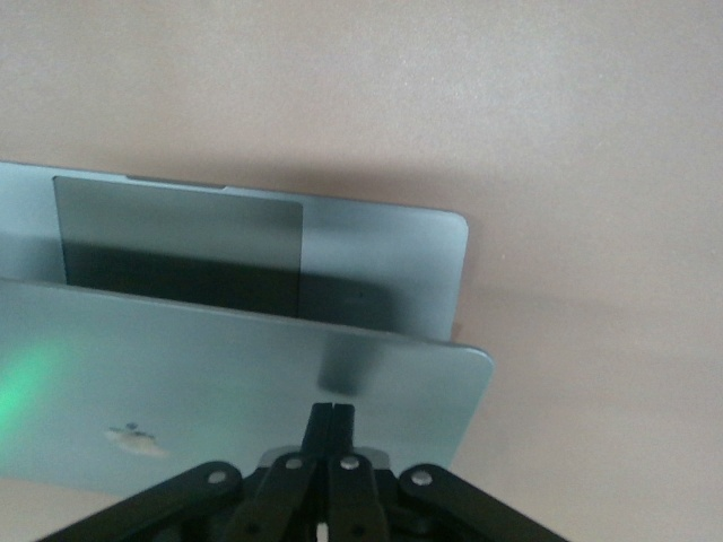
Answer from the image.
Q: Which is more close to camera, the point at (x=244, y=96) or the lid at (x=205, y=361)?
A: the lid at (x=205, y=361)
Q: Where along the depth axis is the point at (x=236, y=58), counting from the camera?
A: 211 millimetres
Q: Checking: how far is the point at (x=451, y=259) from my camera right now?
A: 221 millimetres
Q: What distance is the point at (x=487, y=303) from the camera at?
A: 237 millimetres
